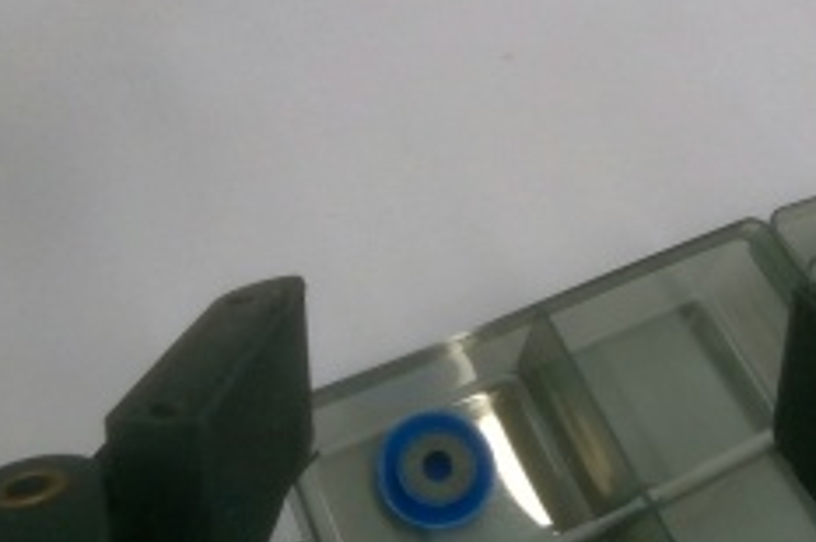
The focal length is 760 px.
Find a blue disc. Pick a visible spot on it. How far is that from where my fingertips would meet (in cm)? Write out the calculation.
Where the fingertips would meet: at (535, 320), depth ≈ 11.2 cm
Blue disc: at (436, 470), depth ≈ 19.3 cm
Ahead = object depth − fingertip depth = 19.3 − 11.2 = 8.1 cm
Right of the fingertips ≈ -1.9 cm
Down from the fingertips ≈ 4.3 cm
Distance = √(ahead² + right² + down²) = √(8.1² + (-1.9)² + 4.3²) = 9.4 cm
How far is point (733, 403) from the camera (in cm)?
21.3
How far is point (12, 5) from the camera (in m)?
0.259
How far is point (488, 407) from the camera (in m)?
0.204
